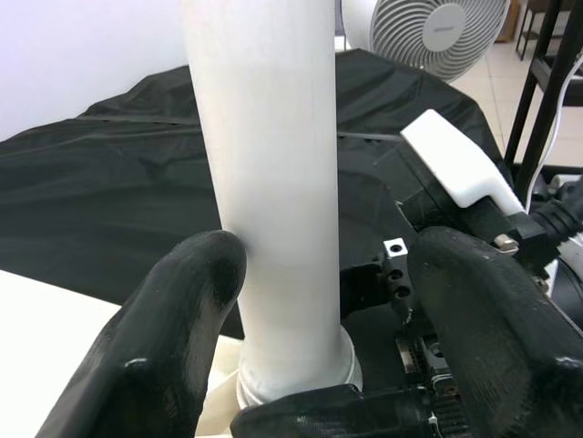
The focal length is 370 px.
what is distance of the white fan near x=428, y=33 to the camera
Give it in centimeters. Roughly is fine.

It's about 62cm away.

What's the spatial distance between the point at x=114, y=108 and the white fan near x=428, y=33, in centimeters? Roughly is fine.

roughly 54cm

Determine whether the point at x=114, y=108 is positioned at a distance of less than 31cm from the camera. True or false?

False.

